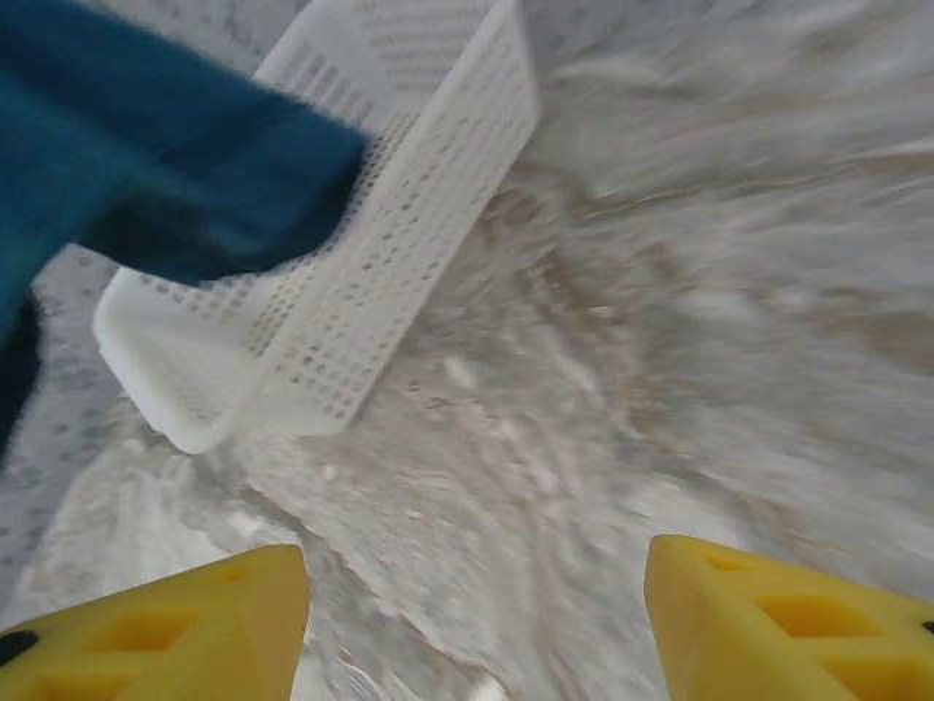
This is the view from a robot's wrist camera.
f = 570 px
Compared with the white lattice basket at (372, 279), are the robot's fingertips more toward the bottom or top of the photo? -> Bottom
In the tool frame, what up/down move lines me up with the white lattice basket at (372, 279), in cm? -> 3.4 centimeters down
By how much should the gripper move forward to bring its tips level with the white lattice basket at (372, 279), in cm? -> 25.5 centimeters
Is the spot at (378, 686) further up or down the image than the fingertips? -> Down
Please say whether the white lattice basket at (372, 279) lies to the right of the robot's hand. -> No
